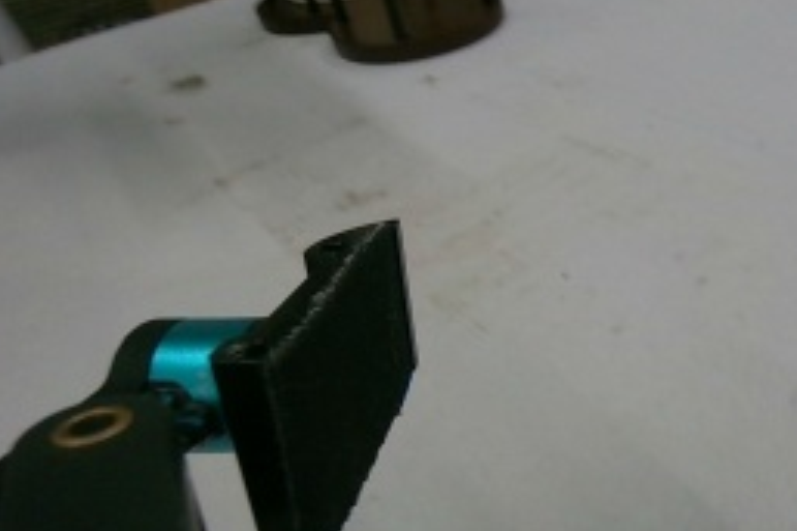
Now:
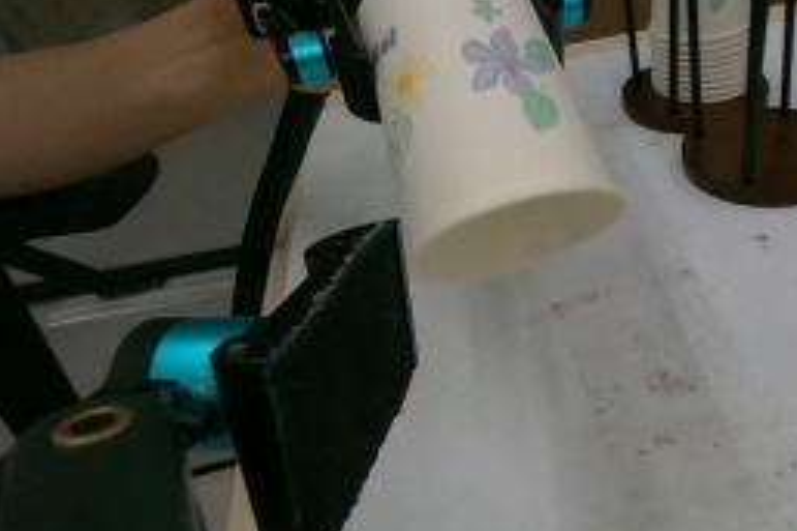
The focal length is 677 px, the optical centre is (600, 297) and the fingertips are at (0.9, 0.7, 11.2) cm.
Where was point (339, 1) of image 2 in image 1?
out of view
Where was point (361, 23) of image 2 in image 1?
out of view
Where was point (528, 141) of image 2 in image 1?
out of view
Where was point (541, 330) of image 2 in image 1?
[206, 204]
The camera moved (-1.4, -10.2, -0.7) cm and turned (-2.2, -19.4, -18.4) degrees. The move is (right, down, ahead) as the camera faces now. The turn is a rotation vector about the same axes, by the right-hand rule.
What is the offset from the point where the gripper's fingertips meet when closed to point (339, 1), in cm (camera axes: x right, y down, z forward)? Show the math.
Match in image 1: out of view, so can't triangulate
Depth by eye ≈ 21.9 cm
Right of the camera = (x - centre x) · depth / focal length = (339 - 600) · 21.9 / 677 = -8.4 cm
Down from the camera = (y - centre y) · depth / focal length = (1 - 297) · 21.9 / 677 = -9.6 cm
Offset = (right, down, depth) - fingertips = (-8.4, -9.6, 21.9) - (0.9, 0.7, 11.2) = (-9.3, -10.3, 10.7) cm
Between the fingers? no
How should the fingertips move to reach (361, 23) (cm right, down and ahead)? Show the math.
Match in image 1: out of view, so can't triangulate
Depth by eye ≈ 21.2 cm
Right of the camera = (x - centre x) · depth / focal length = (361 - 600) · 21.2 / 677 = -7.5 cm
Down from the camera = (y - centre y) · depth / focal length = (23 - 297) · 21.2 / 677 = -8.6 cm
Offset = (right, down, depth) - fingertips = (-7.5, -8.6, 21.2) - (0.9, 0.7, 11.2) = (-8.4, -9.3, 10.0) cm
Between the fingers? no
